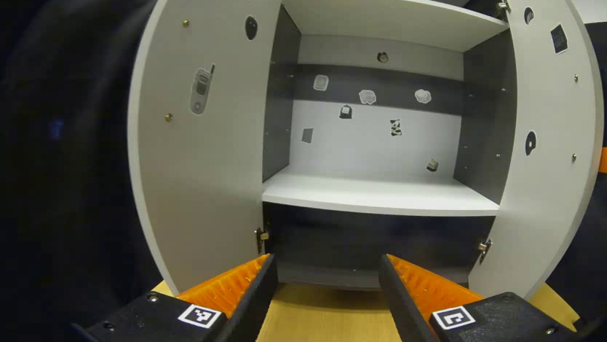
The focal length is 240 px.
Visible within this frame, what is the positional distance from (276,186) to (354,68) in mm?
425

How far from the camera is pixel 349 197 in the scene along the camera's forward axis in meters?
0.416

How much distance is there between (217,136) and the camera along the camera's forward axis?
0.813ft

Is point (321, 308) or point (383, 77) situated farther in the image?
point (383, 77)

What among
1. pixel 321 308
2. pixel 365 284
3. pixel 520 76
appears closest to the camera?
pixel 520 76

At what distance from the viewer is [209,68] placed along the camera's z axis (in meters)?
0.203

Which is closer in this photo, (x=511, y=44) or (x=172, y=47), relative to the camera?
(x=172, y=47)

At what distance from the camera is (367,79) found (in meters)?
0.584

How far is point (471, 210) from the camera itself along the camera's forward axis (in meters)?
0.339

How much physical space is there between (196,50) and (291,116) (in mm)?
470

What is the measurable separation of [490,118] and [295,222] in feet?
2.032

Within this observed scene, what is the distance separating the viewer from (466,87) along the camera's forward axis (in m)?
0.507

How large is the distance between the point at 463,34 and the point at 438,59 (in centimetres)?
14.5

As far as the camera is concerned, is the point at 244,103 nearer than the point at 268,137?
Yes

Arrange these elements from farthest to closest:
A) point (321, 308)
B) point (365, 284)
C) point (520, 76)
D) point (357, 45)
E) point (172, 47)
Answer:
point (357, 45) → point (321, 308) → point (365, 284) → point (520, 76) → point (172, 47)

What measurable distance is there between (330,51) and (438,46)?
1.090 ft

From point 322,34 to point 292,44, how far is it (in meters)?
0.121

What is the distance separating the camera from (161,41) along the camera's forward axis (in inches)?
4.98

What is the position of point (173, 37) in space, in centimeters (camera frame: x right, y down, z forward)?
(-11.0, -11.8, 13.7)

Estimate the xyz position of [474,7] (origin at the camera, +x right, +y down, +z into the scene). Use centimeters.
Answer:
(46.0, -51.5, 35.0)

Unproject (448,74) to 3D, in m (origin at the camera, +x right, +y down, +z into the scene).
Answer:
(0.422, -0.323, 0.532)

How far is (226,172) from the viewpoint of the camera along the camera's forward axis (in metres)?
0.280

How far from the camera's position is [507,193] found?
300 mm
